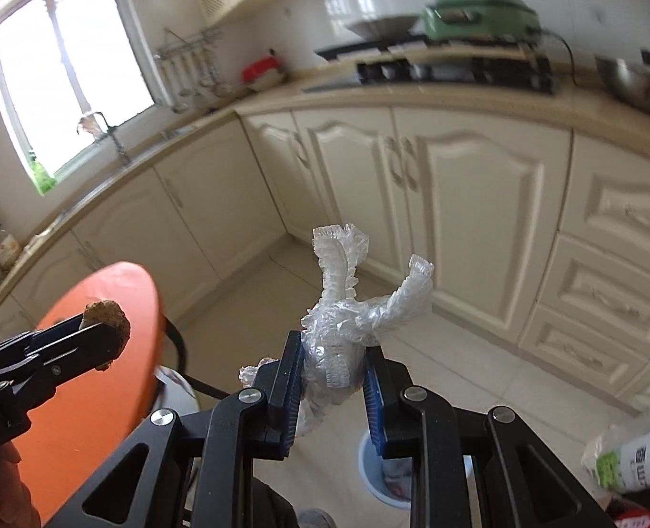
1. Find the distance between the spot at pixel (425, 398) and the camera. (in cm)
It's 7.7 centimeters away.
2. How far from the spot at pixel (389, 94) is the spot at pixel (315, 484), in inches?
Straight line: 42.1 inches.
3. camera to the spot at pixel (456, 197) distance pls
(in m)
Around 0.638 meters.
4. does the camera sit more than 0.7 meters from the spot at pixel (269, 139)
yes
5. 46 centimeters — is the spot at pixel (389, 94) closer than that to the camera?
no
